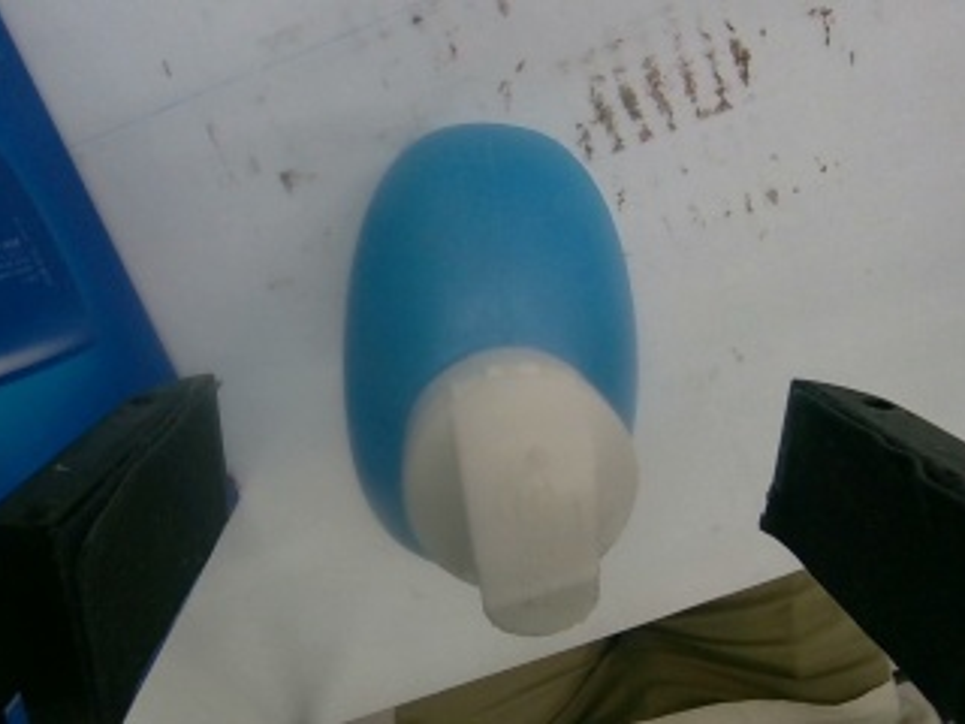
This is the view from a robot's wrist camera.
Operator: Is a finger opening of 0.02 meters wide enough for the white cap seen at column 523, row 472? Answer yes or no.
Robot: no
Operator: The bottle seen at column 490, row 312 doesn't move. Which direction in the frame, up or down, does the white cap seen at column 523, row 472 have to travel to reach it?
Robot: up
